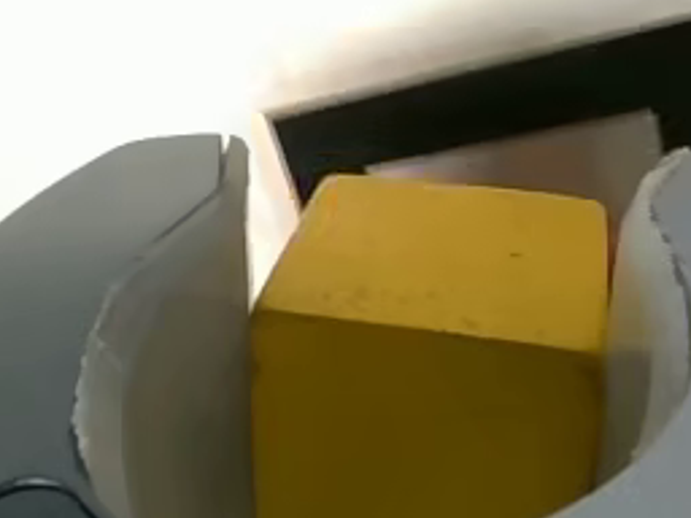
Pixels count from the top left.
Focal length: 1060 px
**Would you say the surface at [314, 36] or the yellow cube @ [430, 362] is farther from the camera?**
surface at [314, 36]

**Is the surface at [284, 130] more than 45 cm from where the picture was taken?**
no

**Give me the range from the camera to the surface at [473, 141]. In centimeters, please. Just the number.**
23.1

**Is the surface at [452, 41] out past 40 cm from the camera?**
no

